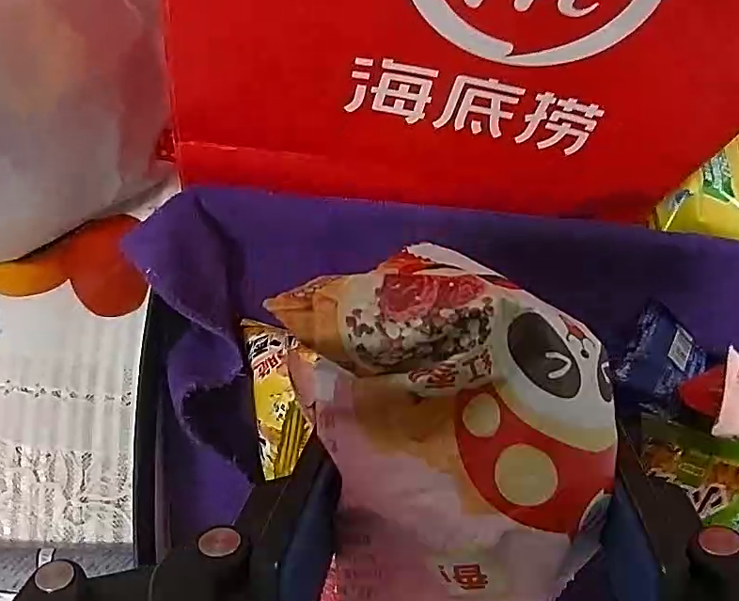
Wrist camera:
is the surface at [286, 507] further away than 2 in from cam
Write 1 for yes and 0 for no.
1

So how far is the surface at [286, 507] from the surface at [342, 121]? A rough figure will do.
Around 6 in.

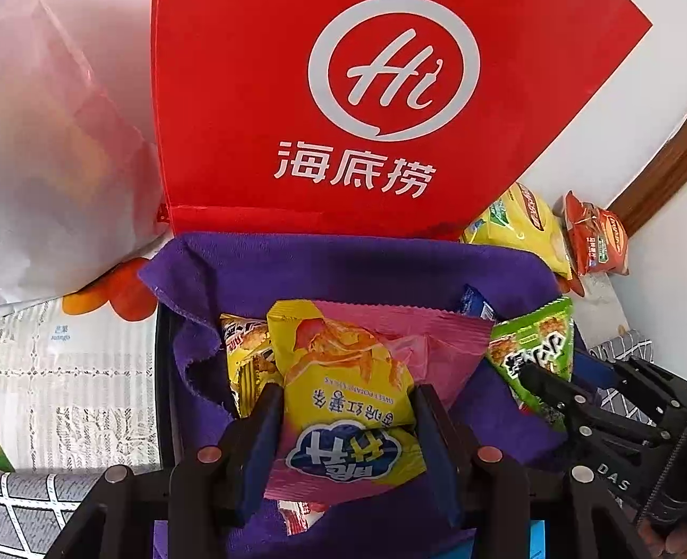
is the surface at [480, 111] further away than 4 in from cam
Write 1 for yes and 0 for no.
1

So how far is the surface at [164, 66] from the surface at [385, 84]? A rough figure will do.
Around 4 in.

